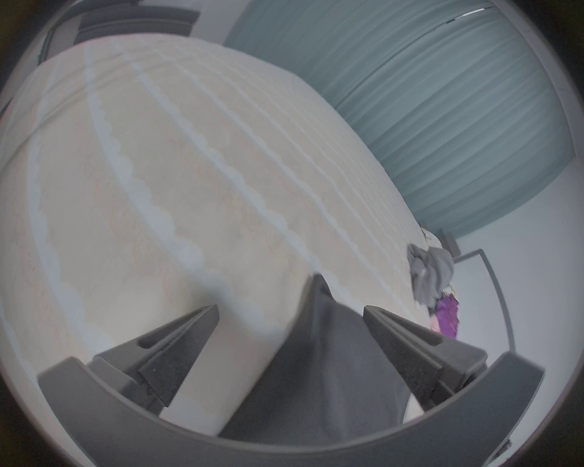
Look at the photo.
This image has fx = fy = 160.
estimated depth of the spot at (260, 192): 15.0 cm
the spot at (387, 297) z-depth: 23.2 cm
the spot at (371, 103) depth: 94.1 cm
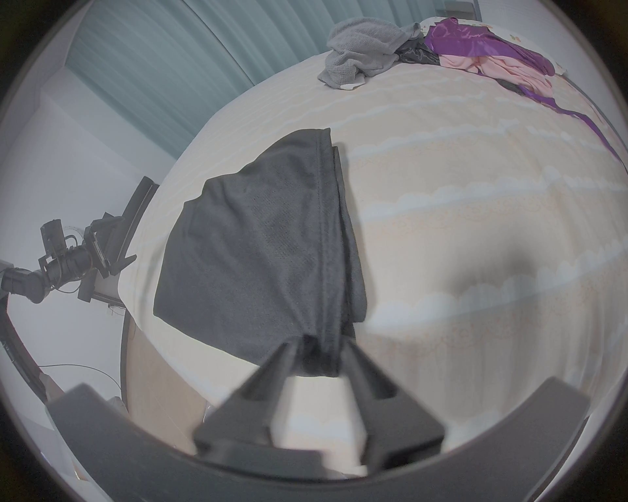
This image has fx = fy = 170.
estimated depth of the spot at (178, 151): 167.5 cm
the spot at (243, 265) z-depth: 17.7 cm
the spot at (349, 317) depth: 12.0 cm
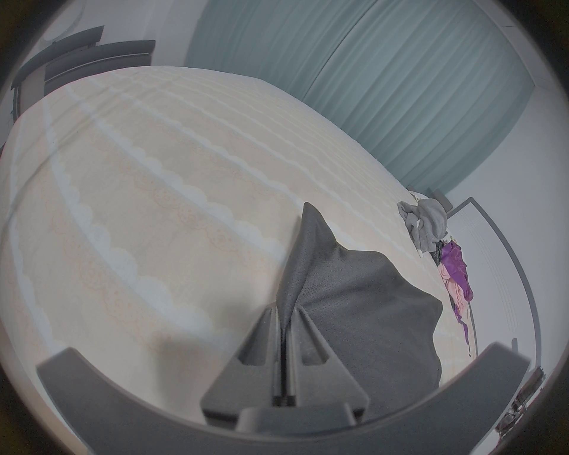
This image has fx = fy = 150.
estimated depth of the spot at (156, 201): 9.8 cm
the spot at (154, 278) z-depth: 7.3 cm
the spot at (343, 234) depth: 19.2 cm
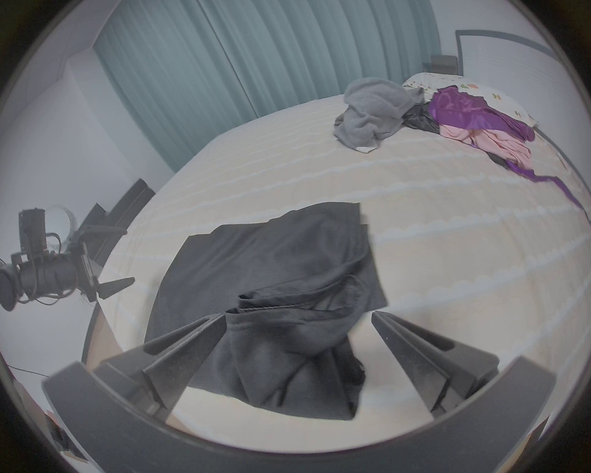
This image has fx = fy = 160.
estimated depth of the spot at (374, 146): 27.6 cm
the spot at (348, 318) z-depth: 12.5 cm
the spot at (257, 276) depth: 16.7 cm
